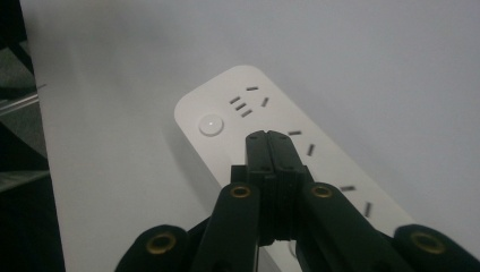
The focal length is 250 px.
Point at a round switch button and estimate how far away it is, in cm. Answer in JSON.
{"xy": [211, 125], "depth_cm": 15.2}
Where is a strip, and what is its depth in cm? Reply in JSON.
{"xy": [324, 167], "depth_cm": 13.7}
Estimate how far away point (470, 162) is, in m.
0.164
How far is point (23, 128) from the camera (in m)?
1.029
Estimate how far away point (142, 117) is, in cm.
19.8
